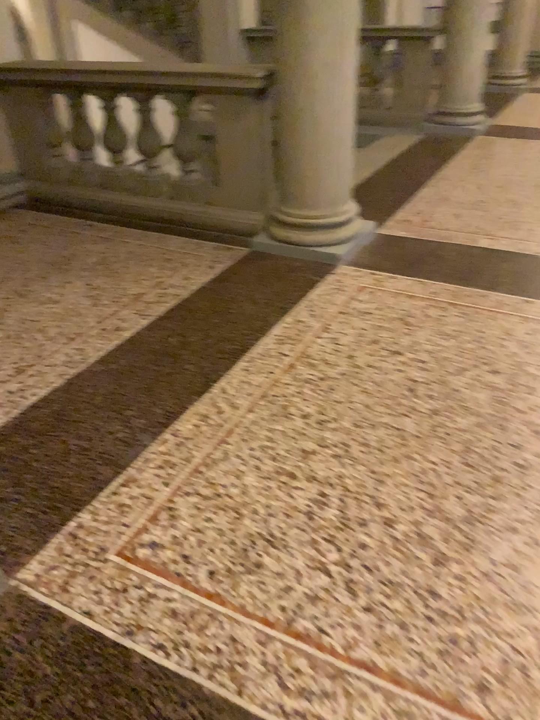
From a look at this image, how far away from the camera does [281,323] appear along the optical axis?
2594 millimetres

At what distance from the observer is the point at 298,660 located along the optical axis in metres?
1.29

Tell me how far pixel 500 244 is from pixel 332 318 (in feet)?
4.24

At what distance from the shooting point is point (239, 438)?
1942mm

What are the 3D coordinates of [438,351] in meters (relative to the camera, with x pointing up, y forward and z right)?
(0.00, 2.35, 0.67)

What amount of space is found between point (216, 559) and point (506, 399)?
116cm

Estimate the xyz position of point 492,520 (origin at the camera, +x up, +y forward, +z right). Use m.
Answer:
(-0.45, 1.61, 0.60)

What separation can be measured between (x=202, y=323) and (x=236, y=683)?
5.29 feet

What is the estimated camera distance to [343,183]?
119 inches

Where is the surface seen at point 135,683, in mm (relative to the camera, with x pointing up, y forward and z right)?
(-698, 1264, -282)

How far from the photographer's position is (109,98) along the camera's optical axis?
367 centimetres

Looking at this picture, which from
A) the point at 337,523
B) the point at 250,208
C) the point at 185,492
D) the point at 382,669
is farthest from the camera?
the point at 250,208

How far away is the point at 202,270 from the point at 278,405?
127 cm

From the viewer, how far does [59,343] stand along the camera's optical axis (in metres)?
2.53

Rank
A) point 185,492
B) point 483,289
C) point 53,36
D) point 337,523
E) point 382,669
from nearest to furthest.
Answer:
point 382,669 → point 337,523 → point 185,492 → point 483,289 → point 53,36

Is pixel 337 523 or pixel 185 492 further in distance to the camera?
pixel 185 492

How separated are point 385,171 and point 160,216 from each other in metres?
1.91

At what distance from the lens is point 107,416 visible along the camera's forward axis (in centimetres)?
207

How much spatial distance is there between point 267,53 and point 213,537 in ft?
7.77

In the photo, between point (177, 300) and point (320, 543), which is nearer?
point (320, 543)

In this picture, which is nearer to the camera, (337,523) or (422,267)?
(337,523)

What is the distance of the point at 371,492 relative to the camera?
1.72 m

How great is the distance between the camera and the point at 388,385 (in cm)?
217
